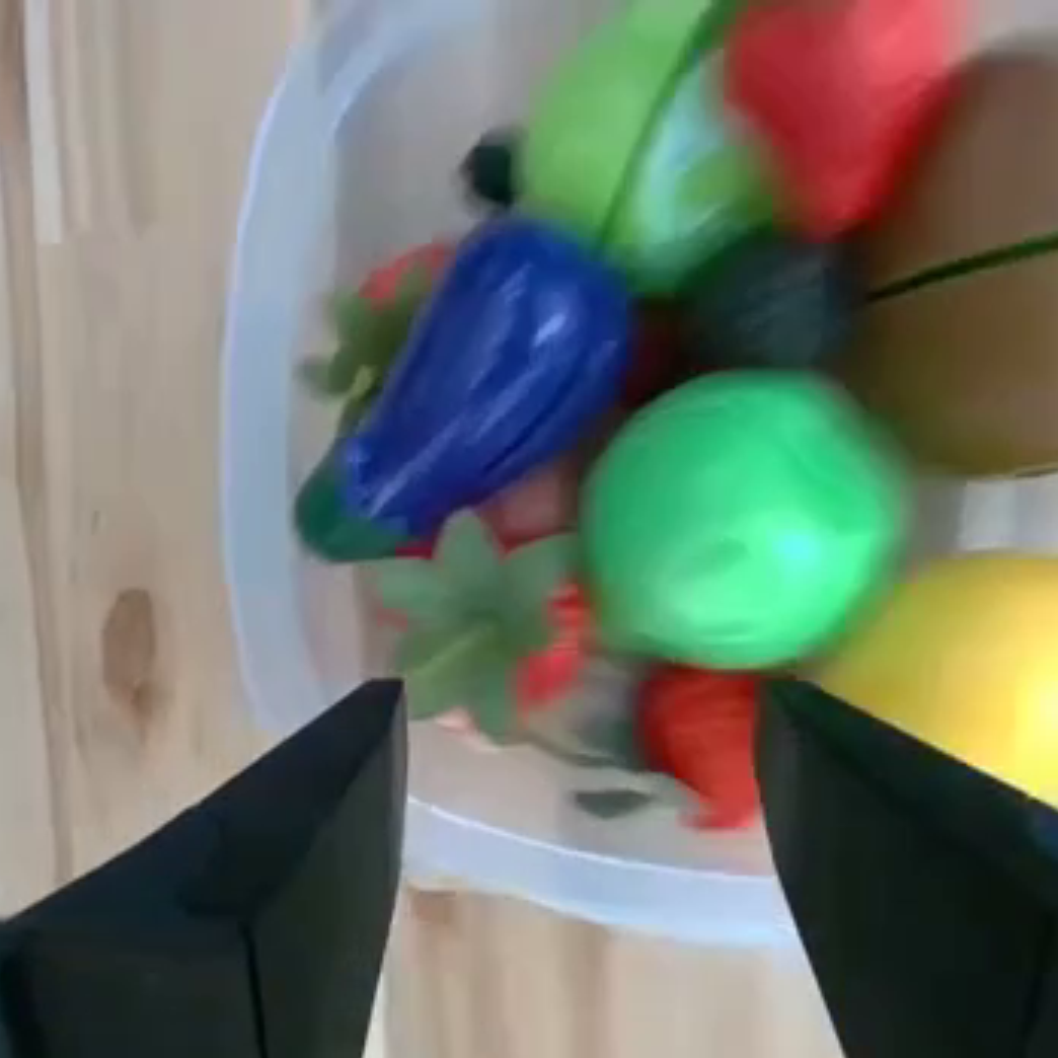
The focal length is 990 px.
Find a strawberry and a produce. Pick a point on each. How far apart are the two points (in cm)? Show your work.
Strawberry: pixel (834, 62), depth ≈ 12.9 cm
Produce: pixel (740, 490), depth ≈ 14.2 cm
Offset across the image ≈ 5.6 cm
Depth offset = 14.2 − 12.9 = 1.3 cm
Straight-line distance = √(offset across the image² + depth offset²) = √(5.6² + 1.3²) = 5.7 cm
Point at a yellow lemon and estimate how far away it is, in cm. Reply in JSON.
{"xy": [998, 658], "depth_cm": 13.8}
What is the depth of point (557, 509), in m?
0.170
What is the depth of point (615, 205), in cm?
15.5
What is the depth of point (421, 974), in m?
0.220
